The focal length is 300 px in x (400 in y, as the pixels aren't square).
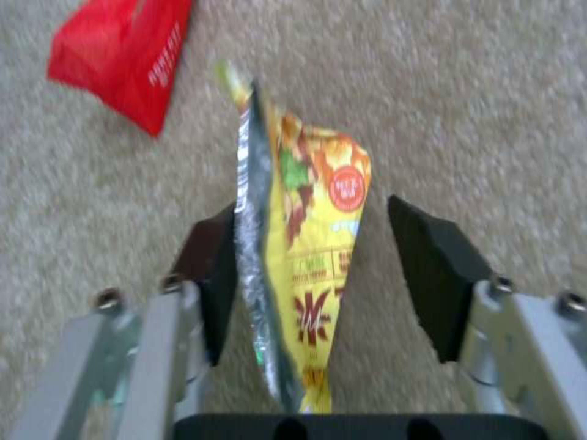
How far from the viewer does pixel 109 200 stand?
200 mm

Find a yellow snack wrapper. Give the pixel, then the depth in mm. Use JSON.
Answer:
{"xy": [309, 244], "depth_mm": 139}

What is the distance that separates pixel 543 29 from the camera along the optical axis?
0.15 m

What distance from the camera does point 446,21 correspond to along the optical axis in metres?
0.16

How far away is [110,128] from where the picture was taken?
21.1cm

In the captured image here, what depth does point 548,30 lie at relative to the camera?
5.91 inches

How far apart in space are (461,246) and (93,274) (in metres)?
0.21

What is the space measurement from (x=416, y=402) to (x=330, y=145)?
9.9cm

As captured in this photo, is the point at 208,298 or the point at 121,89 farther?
the point at 121,89

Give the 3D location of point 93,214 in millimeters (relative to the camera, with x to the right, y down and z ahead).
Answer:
(-137, -2, 202)

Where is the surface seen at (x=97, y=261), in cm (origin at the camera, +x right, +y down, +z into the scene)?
(-12.9, 2.1, 19.4)

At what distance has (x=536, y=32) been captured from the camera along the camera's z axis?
0.15 meters

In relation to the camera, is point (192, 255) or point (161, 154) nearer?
point (192, 255)

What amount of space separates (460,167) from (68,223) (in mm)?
249

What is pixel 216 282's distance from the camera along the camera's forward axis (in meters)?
0.09

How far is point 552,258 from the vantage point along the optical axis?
13.2cm

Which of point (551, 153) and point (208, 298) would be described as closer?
point (208, 298)

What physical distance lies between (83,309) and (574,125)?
0.28 m
